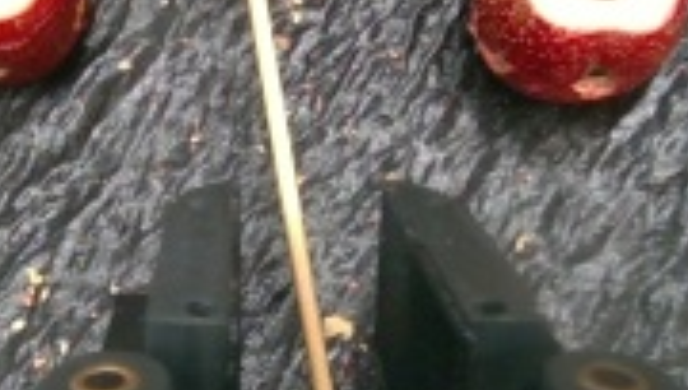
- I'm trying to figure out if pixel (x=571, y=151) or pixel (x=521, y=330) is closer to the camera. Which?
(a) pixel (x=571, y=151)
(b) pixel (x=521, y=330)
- b
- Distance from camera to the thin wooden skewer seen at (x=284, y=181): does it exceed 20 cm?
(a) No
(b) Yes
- a
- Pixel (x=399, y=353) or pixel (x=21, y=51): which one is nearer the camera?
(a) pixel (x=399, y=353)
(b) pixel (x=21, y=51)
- a
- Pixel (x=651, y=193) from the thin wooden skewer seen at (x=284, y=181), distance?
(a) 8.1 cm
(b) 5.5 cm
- b
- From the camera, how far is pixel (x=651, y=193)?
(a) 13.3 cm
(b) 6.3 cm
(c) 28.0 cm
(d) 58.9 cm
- a
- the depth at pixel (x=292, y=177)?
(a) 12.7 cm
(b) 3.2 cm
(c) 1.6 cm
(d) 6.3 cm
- a
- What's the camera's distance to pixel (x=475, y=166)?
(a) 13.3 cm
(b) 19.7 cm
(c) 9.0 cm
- a
